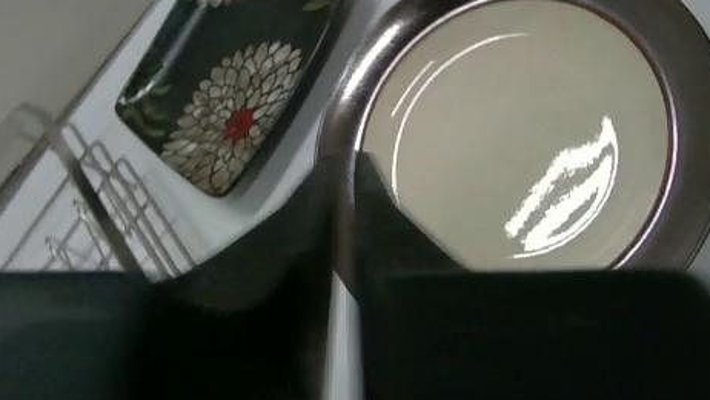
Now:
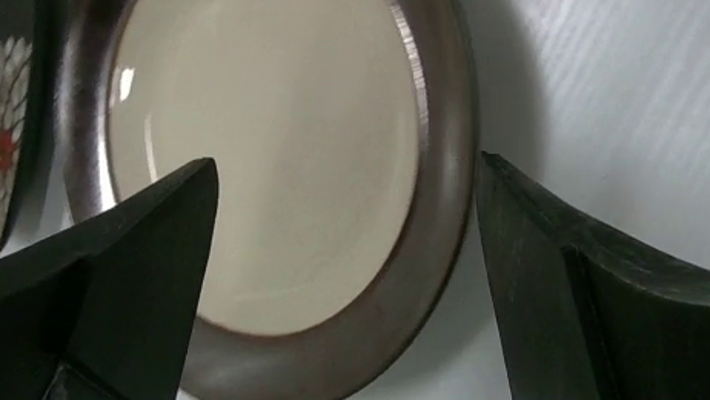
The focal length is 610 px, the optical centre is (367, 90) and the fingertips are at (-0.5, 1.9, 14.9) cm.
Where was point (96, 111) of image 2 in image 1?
[368, 103]
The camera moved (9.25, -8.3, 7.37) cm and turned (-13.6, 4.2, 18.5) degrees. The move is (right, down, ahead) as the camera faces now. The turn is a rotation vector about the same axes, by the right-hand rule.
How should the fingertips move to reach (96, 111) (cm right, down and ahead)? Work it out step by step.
Same point in image 1: (368, 103)
Lens distortion: small
Corrected for the turn = (368, 103) rotated by (13.6, -4.2, -18.5) degrees = (304, -35)
Shift in x = 304 - 96 = 208 px
Pixels from centre = 304 - 367 = -63 px
Depth = (focal length * move right - pixels from centre * move ahead) / shift = (610 * 9.25 - (-63) * 7.37) / 208 = (5642.5 - (-464.31)) / 208 = 6106.81 / 208 = 29.4 cm
Right of the camera = (x - centre x) * depth / focal length = (96 - 367) * 29.4 / 610 = -13.1 cm
Down from the camera = (y - centre y) * depth / focal length = (111 - 90) * 29.4 / 610 = 1.0 cm
From the fingertips = (right, down, depth) - fingertips = (-13.1, 1.0, 29.4) - (-0.5, 1.9, 14.9) = (-12.6, -0.9, 14.5) cm
Is that point where the fingertips would close? no
